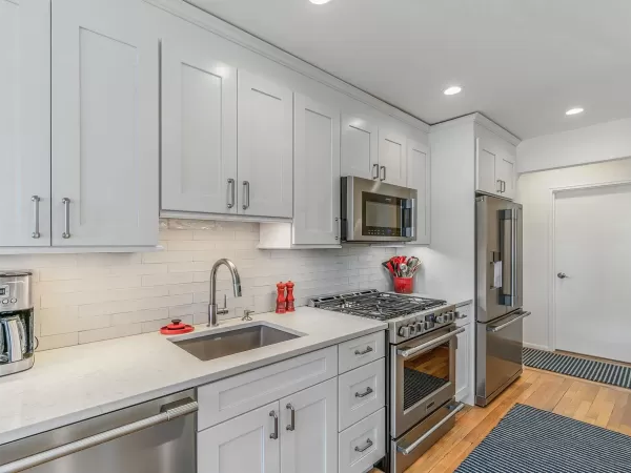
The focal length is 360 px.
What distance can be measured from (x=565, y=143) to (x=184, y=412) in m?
4.13

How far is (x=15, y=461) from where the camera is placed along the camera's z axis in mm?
902

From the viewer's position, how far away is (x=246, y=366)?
1425 mm

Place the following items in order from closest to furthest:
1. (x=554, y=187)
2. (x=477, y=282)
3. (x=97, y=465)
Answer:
(x=97, y=465) → (x=477, y=282) → (x=554, y=187)

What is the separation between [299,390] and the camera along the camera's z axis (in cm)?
166

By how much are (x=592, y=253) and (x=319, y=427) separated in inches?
166

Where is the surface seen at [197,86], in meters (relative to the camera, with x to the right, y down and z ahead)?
(-0.57, -0.71, 1.68)

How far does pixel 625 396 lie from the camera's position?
11.0 feet

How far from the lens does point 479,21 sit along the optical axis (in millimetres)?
1845

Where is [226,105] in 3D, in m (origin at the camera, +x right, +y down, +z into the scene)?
(-0.45, -0.66, 1.79)

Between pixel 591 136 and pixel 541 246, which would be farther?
pixel 541 246

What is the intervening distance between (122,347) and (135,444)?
542mm

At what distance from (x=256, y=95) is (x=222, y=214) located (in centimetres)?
69

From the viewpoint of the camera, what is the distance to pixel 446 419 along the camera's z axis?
2.61 m

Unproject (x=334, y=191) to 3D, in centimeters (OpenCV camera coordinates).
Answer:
(13, -30, 242)

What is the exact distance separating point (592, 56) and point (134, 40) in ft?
8.34

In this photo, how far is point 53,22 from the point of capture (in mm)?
1251

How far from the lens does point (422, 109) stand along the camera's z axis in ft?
9.96

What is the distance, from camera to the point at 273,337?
2.08 metres

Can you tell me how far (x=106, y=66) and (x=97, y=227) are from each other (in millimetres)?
645

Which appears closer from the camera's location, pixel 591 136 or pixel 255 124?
pixel 255 124

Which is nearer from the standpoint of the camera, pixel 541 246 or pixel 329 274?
pixel 329 274

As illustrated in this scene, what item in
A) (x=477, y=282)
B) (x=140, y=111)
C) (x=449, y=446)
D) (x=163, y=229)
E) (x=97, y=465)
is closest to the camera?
(x=97, y=465)
